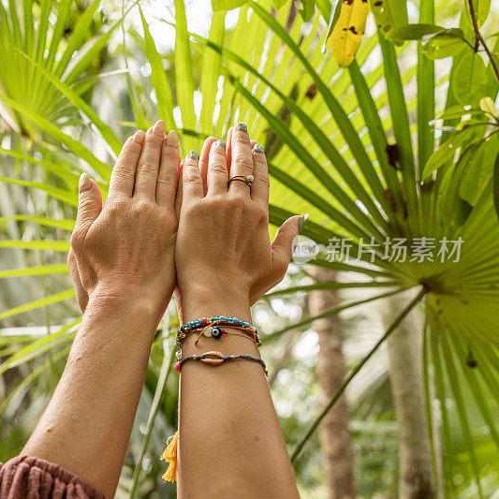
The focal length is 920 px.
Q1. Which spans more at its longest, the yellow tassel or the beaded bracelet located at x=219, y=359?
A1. Looks like the beaded bracelet.

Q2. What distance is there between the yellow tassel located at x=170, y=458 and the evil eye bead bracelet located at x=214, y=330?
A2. Best guess: 3.9 in.

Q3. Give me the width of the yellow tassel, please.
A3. Looks like 0.4 in.

